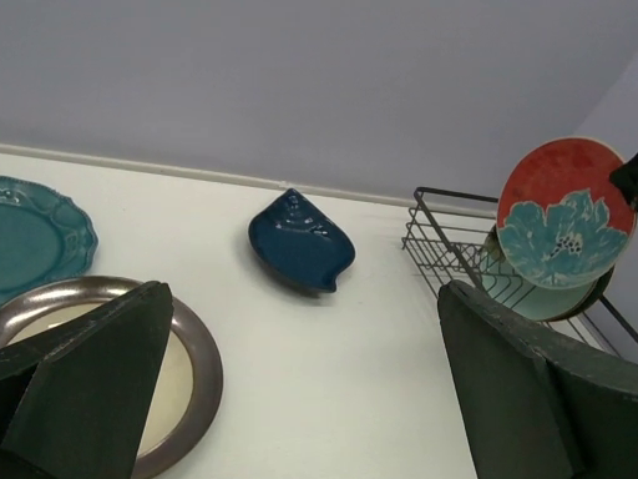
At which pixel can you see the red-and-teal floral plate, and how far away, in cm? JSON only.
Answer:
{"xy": [568, 212], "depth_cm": 61.6}

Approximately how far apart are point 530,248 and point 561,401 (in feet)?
2.043

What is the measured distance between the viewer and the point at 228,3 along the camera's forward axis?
0.633 meters

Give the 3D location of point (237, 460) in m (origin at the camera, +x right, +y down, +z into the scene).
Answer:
(-0.076, 0.206, 0.455)

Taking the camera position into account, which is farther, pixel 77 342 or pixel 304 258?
pixel 304 258

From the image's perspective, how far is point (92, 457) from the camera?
101 mm

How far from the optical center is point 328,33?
700mm

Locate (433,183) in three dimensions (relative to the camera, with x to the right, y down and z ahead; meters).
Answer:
(0.230, -0.112, 0.979)

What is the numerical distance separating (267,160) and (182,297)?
331 mm

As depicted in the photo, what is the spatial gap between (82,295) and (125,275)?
2.80 inches

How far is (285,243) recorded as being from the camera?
0.700 meters

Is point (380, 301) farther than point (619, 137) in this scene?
No

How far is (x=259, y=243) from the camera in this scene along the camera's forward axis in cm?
66.7

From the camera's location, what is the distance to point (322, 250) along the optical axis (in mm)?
716

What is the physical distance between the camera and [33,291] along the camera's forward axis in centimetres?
47.1

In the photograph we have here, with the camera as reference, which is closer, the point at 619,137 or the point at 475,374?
the point at 475,374

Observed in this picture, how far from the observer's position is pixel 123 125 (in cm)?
70.8

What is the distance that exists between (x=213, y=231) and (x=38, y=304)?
259 millimetres
